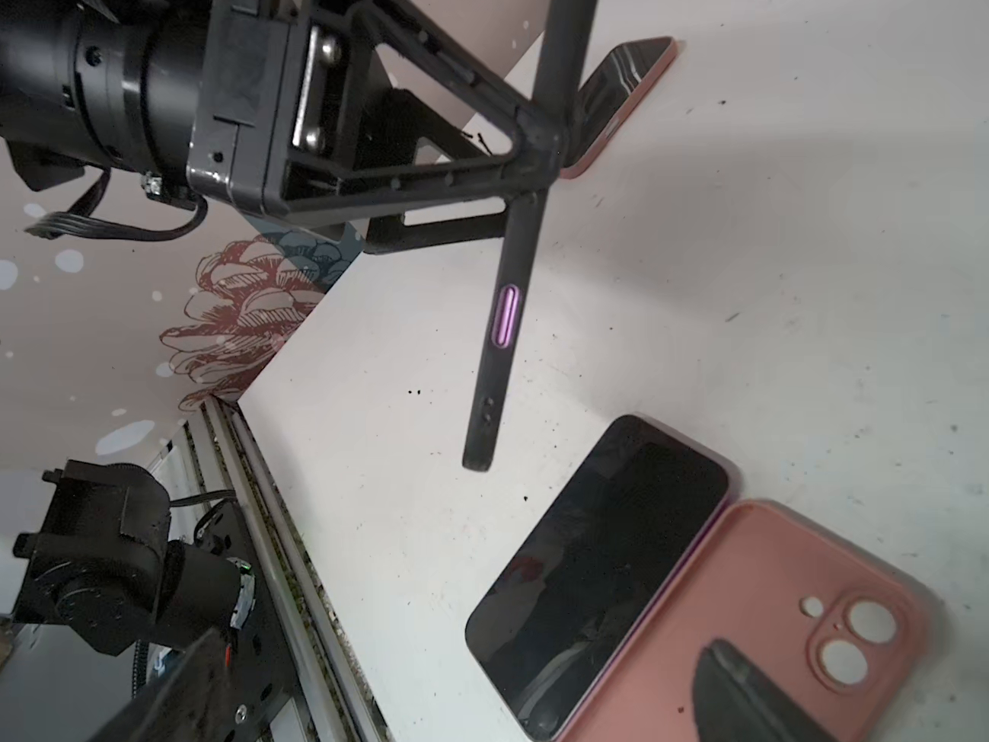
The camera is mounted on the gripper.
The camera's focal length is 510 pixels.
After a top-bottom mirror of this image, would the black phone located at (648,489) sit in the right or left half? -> right
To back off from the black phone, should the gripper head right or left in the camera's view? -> left
